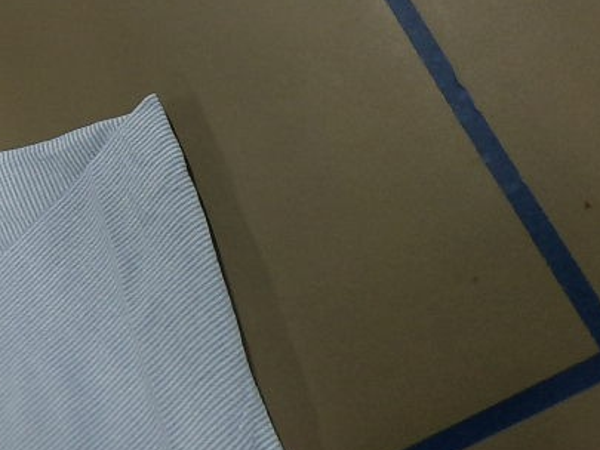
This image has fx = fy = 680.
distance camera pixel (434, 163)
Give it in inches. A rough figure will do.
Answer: Around 12 inches.
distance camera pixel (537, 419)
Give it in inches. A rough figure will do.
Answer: Around 11 inches.
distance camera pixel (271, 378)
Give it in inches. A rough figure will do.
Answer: Around 12 inches.
